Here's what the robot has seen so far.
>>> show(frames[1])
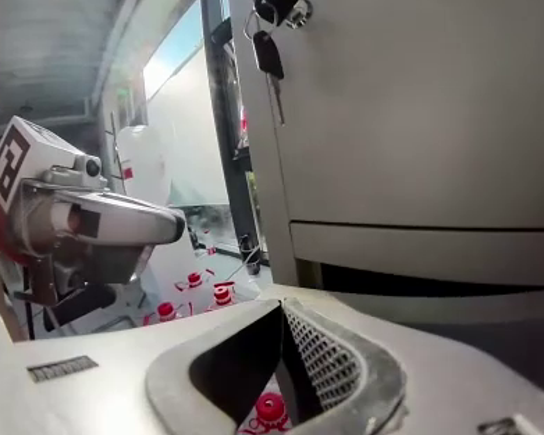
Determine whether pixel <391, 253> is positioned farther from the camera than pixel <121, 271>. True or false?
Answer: false
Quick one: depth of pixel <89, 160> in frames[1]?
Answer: 16.5 cm
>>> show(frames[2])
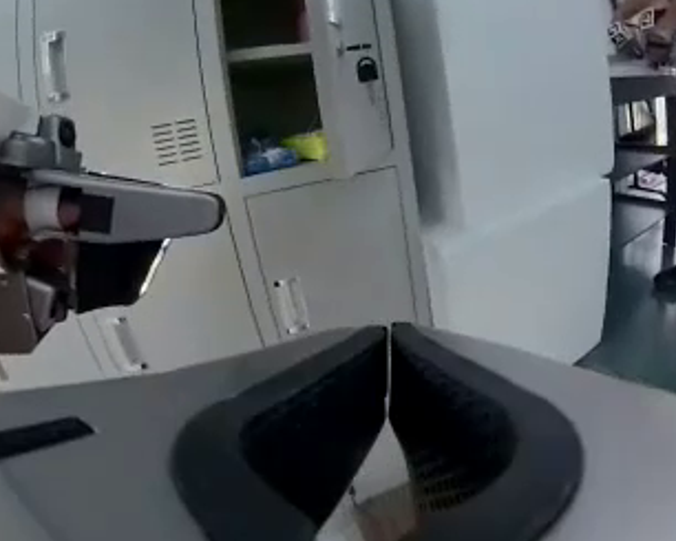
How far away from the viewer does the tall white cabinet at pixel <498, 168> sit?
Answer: 53.6 cm
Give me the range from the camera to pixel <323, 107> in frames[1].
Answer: 11.6 cm
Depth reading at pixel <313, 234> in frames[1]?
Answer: 15.0 cm
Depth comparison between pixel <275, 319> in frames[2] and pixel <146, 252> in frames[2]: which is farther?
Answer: pixel <275, 319> in frames[2]
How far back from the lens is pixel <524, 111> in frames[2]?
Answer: 50.7 cm
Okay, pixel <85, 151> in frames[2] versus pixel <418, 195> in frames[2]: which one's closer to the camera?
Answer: pixel <85, 151> in frames[2]
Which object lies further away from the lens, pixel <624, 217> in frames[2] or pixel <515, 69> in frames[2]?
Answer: pixel <624, 217> in frames[2]
